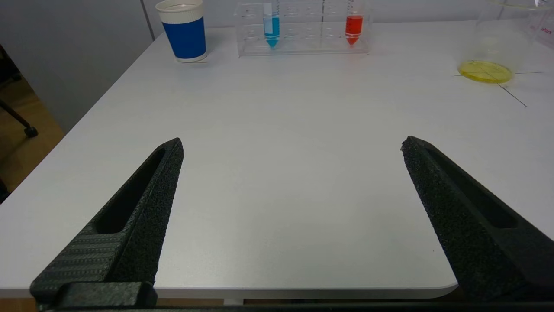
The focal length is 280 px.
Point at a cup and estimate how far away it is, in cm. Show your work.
Position in the image: (183, 28)
Endpoints: (165, 32), (204, 29)
Apparent span = √((204 − 165)² + (32 − 29)²) = 39 px
Physical span ≈ 6.7 cm
Distance from the camera = focal length × physical span / apparent span = 280 × 6.7 / 39 = 48.1 cm
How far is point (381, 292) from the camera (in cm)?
20.7
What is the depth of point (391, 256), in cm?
22.3
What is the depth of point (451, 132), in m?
0.335
